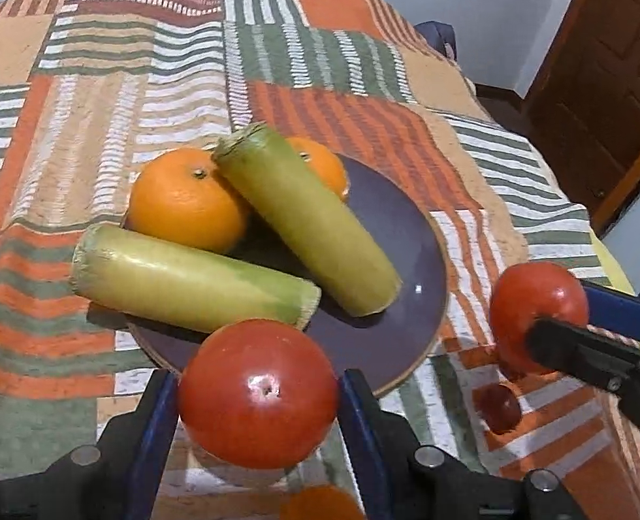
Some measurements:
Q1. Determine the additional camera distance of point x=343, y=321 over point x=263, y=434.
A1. about 11.8cm

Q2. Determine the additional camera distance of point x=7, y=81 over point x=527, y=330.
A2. about 12.8cm

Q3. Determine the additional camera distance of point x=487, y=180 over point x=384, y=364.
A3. about 14.6cm

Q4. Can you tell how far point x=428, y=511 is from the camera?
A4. about 6.5cm

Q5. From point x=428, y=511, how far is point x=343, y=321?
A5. about 15.4cm

